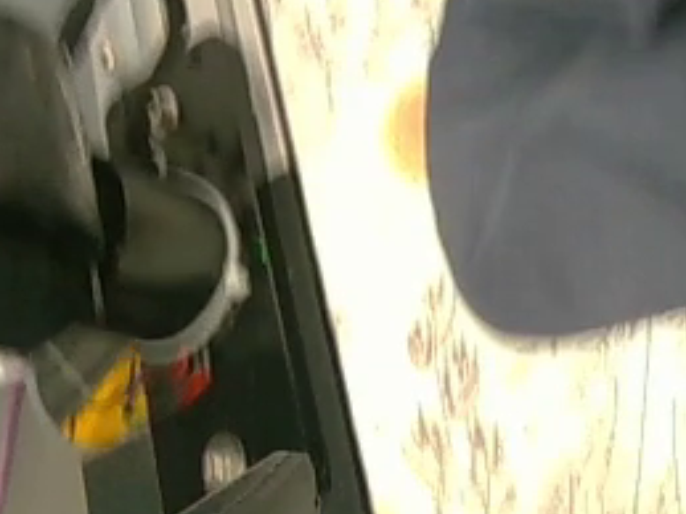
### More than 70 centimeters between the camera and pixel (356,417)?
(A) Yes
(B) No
(B)

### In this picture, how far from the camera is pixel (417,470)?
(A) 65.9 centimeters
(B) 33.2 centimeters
(B)

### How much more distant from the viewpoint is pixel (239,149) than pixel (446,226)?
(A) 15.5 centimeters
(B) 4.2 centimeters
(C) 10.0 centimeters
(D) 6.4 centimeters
(D)

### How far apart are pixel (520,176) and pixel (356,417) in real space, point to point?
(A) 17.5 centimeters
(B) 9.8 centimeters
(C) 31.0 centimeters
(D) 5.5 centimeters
(B)

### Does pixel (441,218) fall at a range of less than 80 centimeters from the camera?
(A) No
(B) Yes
(B)

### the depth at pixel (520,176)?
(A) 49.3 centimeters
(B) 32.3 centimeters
(B)

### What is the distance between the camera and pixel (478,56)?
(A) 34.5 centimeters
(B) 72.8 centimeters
(A)

